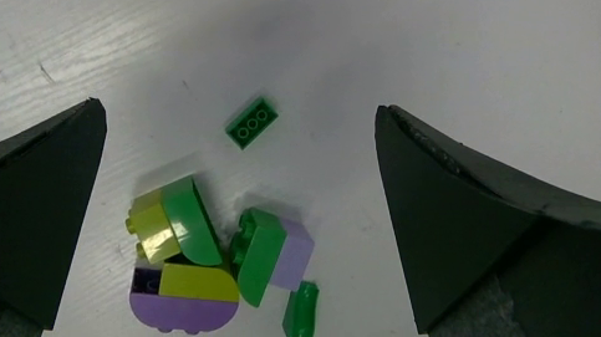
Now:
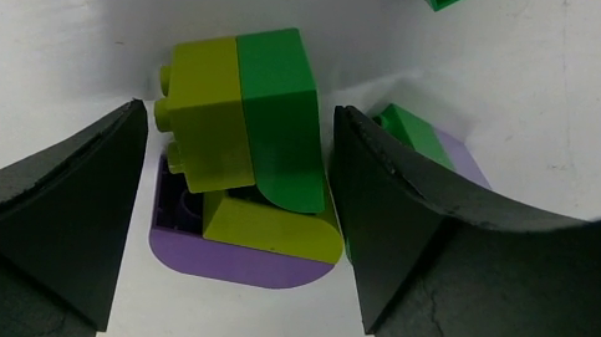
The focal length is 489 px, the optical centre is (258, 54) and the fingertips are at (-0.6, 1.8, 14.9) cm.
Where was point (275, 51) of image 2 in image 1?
[177, 185]
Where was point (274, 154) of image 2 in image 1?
[187, 230]
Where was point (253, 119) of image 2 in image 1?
[171, 210]
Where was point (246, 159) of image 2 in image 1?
[172, 235]
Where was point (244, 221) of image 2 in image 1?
[179, 278]
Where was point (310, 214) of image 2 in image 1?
[214, 266]
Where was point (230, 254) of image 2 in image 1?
[176, 305]
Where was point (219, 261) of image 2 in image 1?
[171, 312]
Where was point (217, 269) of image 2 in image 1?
[171, 318]
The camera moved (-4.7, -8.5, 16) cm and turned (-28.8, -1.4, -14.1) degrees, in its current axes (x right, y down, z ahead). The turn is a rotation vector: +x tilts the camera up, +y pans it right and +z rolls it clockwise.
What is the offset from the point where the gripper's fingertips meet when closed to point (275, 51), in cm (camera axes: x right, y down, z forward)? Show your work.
In image 1: (177, 185)
Lens distortion: small
Corrected for the turn = (177, 185) rotated by (28.8, 1.4, 14.1) degrees = (190, -86)
Parallax in y = -86 − 51 = -137 px
Pixels from centre = -86 − 54 = -140 px
Depth = (focal length × move down − pixels from centre × move ahead) / parallax = (489 × (-8.5) − (-140) × 16) / (-137) = (-4156.5 − (-2240)) / (-137) = -1916.5 / (-137) = 14.0 cm
Right of the camera = (x − centre x) × depth / focal length = (275 − 258) × 14.0 / 489 = 0.5 cm
Down from the camera = (y − centre y) × depth / focal length = (51 − 54) × 14.0 / 489 = -0.1 cm
Offset = (right, down, depth) − fingertips = (0.5, -0.1, 14.0) − (-0.6, 1.8, 14.9) = (1.1, -1.9, -0.9) cm
Between the fingers? no
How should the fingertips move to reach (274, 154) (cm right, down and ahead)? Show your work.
In image 1: (187, 230)
Lens distortion: small
Corrected for the turn = (187, 230) rotated by (28.8, 1.4, 14.1) degrees = (193, -41)
Parallax in y = -41 − 154 = -195 px
Pixels from centre = -41 − 54 = -95 px
Depth = (focal length × move down − pixels from centre × move ahead) / parallax = (489 × (-8.5) − (-95) × 16) / (-195) = (-4156.5 − (-1520)) / (-195) = -2636.5 / (-195) = 13.5 cm
Right of the camera = (x − centre x) × depth / focal length = (274 − 258) × 13.5 / 489 = 0.4 cm
Down from the camera = (y − centre y) × depth / focal length = (154 − 54) × 13.5 / 489 = 2.8 cm
Offset = (right, down, depth) − fingertips = (0.4, 2.8, 13.5) − (-0.6, 1.8, 14.9) = (1.0, 1.0, -1.4) cm
Between the fingers? yes
